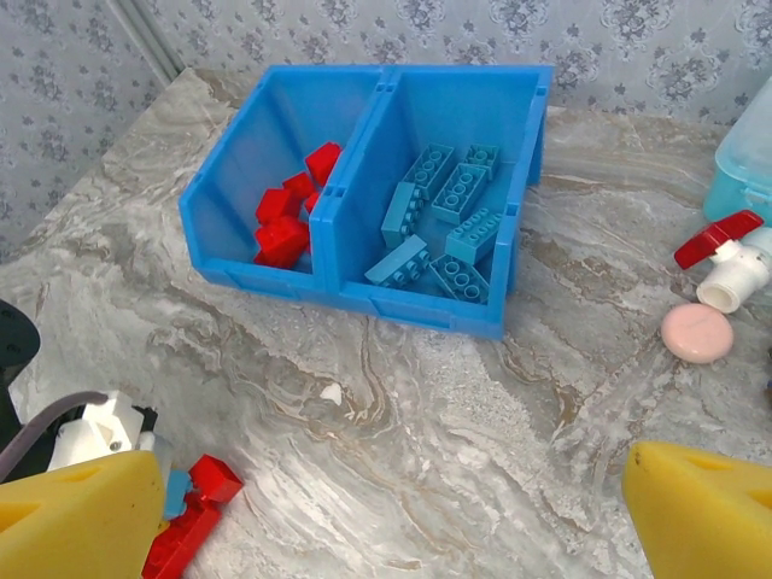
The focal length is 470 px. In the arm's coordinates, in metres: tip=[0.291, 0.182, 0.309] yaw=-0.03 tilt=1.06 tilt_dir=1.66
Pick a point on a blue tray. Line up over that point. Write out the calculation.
Blue tray: at (230, 181)
Going straight down, the gripper lands at: (482, 572)
Error right in the picture ≈ -0.209 m
Error up in the picture ≈ 0.347 m
Picture right, in the arm's axes = (cos(yaw), sin(yaw)) = (cos(-0.03), sin(-0.03)) = (1.000, -0.030)
Picture up, in the arm's axes = (-sin(yaw), cos(yaw)) = (0.030, 1.000)
Move = error right · picture right + error up · picture up = -0.209 · (1.000, -0.030) + 0.347 · (0.030, 1.000) = (-0.199, 0.353) m
New position = tip + move = (0.291, 0.182) + (-0.199, 0.353) = (0.092, 0.535) m
Length of the move = √((-0.199)² + 0.353²) = 0.405 m
Already lined up (within 0.02 m)? 0.405 ≥ 0.02, so no
